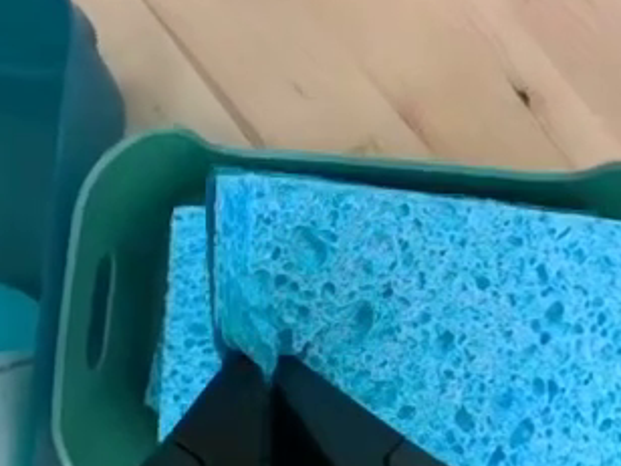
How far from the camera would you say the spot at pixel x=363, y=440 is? ~7.4 cm.
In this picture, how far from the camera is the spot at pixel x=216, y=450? ~6.9 cm.
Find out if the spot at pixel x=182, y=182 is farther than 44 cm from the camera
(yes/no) No.
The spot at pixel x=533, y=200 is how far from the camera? ~18.4 cm.
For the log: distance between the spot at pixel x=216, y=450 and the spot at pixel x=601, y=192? ~13.4 cm.
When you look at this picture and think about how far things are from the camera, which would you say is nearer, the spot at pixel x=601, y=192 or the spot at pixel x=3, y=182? The spot at pixel x=601, y=192.
